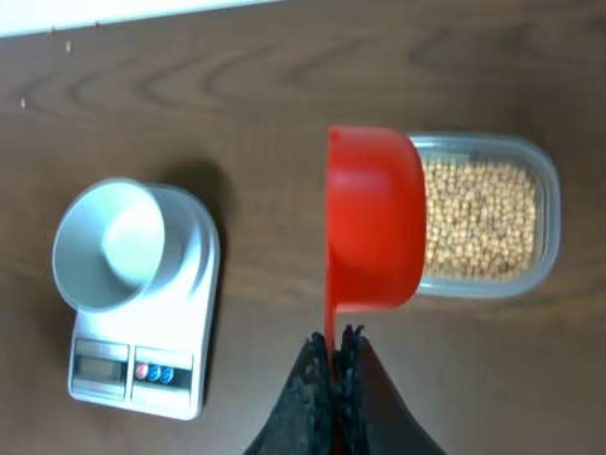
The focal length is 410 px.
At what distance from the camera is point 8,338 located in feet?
1.613

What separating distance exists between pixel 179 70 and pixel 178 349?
0.327 m

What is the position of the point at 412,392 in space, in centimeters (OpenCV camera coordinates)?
(9.4, 14.2, 34.7)

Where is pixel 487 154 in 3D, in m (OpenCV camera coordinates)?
(0.145, -0.057, 0.313)

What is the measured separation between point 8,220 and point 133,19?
0.998 ft

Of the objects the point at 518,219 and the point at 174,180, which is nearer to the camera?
the point at 518,219

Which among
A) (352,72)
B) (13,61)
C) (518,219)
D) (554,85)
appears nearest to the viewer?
(518,219)

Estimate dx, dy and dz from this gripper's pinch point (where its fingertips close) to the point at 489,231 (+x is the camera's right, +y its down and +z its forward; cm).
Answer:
(13.9, -3.1, 21.3)

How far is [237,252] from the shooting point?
42.6cm

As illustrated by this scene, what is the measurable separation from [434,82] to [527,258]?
203 millimetres

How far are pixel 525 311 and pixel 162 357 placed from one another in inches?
13.20

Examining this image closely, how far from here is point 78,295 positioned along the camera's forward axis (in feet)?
1.249

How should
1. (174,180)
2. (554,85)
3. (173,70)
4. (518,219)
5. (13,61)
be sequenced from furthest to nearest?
(13,61), (173,70), (174,180), (554,85), (518,219)

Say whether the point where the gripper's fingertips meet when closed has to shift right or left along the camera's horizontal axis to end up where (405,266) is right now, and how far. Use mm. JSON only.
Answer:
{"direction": "right", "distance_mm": 20}

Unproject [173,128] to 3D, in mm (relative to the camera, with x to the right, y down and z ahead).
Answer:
(-151, -116, 488)

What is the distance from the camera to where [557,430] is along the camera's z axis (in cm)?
30.9

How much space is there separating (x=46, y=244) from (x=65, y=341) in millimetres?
122

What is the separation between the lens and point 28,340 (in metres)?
0.482

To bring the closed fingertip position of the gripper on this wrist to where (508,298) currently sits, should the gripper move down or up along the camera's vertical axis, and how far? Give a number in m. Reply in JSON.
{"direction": "down", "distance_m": 0.027}

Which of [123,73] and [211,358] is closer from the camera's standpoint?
[211,358]

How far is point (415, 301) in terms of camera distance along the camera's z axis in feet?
1.191

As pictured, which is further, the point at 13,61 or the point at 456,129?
the point at 13,61

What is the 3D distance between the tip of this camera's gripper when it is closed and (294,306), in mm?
303

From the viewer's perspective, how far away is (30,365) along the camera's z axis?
47.4 cm

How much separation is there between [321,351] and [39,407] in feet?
1.633

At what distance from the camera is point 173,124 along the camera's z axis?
48.9 centimetres

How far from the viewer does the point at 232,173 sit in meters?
0.449
